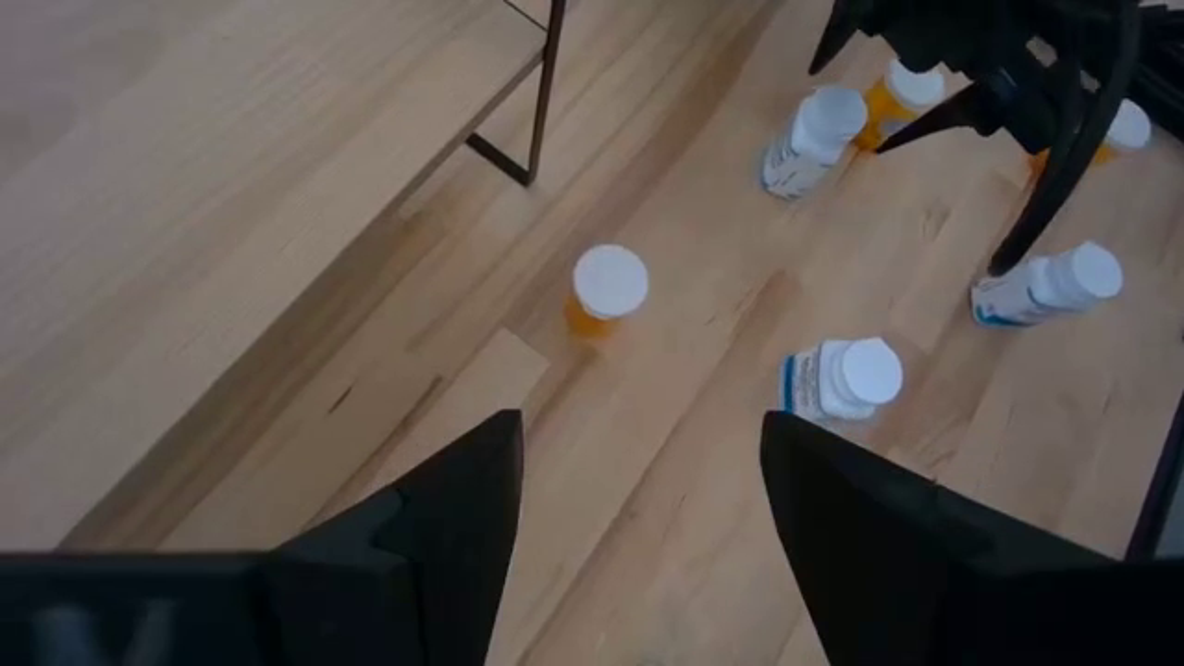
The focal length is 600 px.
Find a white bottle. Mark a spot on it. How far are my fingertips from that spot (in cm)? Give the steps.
Where the fingertips would meet: at (651, 442), depth ≈ 11.0 cm
White bottle: at (1055, 285), depth ≈ 40.9 cm
Ahead = object depth − fingertip depth = 40.9 − 11.0 = 29.9 cm
Right of the fingertips ≈ 30.7 cm
Down from the fingertips ≈ -5.5 cm
Total distance = √(ahead² + right² + down²) = √(29.9² + 30.7² + (-5.5)²) = 43.2 cm
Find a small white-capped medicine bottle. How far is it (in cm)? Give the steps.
Location: (844, 376)
Edges: (839, 341), (843, 418)
Apparent span = √((843 − 839)² + (418 − 341)²) = 77 px
True span ≈ 4.7 cm
Distance from the camera = focal length × true span / apparent span = 600 × 4.7 / 77 = 36.6 cm
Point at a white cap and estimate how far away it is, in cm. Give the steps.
Location: (611, 276)
Edges: (574, 282), (648, 282)
Apparent span = 648 − 574 = 74 px
True span ≈ 4.4 cm
Distance from the camera = focal length × true span / apparent span = 600 × 4.4 / 74 = 35.7 cm
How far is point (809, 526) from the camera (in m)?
0.088
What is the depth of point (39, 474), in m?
0.212
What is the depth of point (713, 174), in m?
0.463
